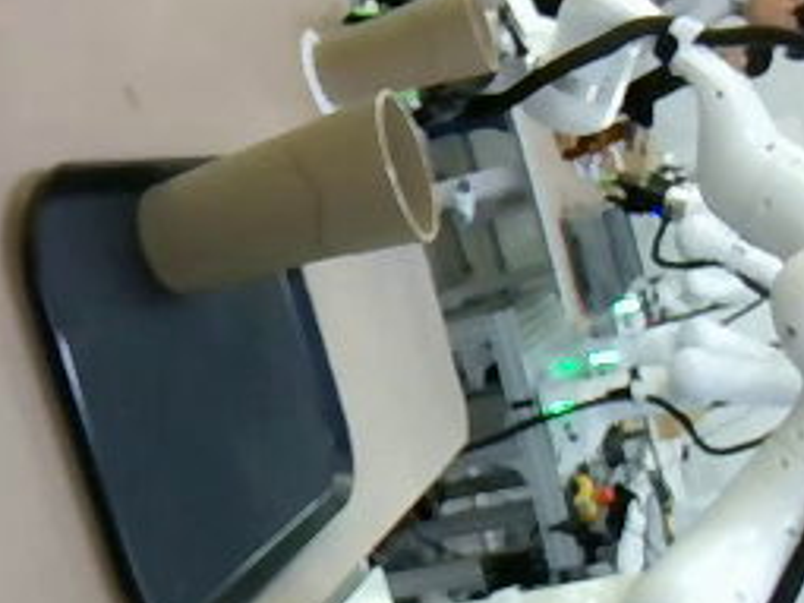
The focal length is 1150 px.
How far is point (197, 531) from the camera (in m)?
0.65
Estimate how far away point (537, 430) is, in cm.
250.9
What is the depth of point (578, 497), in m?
2.52
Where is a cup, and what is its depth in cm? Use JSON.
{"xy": [338, 184], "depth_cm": 59.4}
